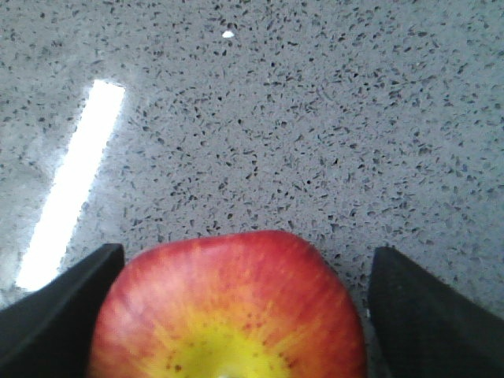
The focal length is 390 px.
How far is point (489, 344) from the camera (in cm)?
6.4
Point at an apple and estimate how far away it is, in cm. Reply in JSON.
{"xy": [250, 305], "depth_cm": 8.4}
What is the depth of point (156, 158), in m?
0.16
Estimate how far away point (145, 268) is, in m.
0.09
